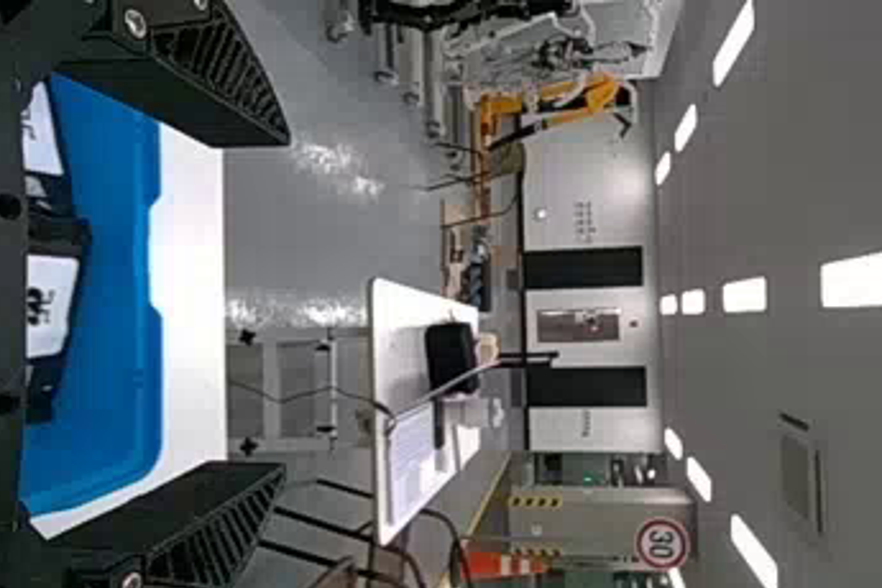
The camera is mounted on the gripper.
Can you estimate how wide the round red-rimmed sign @ [660, 545] actually is? Use a full sentence.
Answer: The physical width of the round red-rimmed sign @ [660, 545] comes out to 43 cm.
